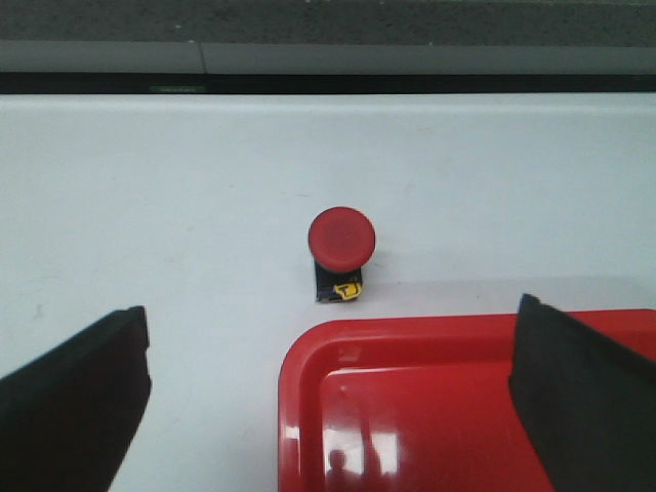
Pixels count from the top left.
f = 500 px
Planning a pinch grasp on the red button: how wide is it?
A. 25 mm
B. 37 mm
B
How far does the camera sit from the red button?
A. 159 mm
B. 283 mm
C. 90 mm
B
